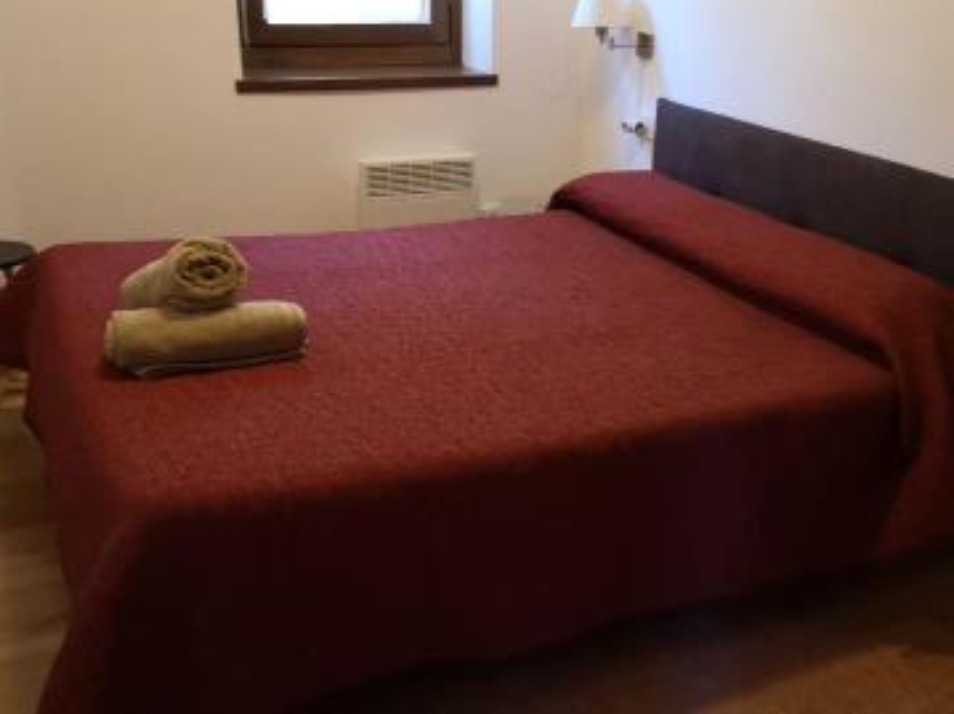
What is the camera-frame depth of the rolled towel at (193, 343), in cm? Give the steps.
Edge pixels: (103, 345), (307, 328)
Physical span across the view ≈ 38.0 cm
Span in the image = √((307 − 103)² + (345 − 328)²) = 205 px
Focal length ≈ 1020 px
Distance = focal length × physical span / span in the image = 1020 × 38.0 / 205 = 189.1 cm
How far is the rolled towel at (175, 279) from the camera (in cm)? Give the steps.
Edge pixels: (121, 283), (246, 282)
Physical span across the view ≈ 23.4 cm
Span in the image = √((246 − 121)² + (283 − 282)²) = 125 px
Distance = focal length × physical span / span in the image = 1020 × 23.4 / 125 = 190.9 cm
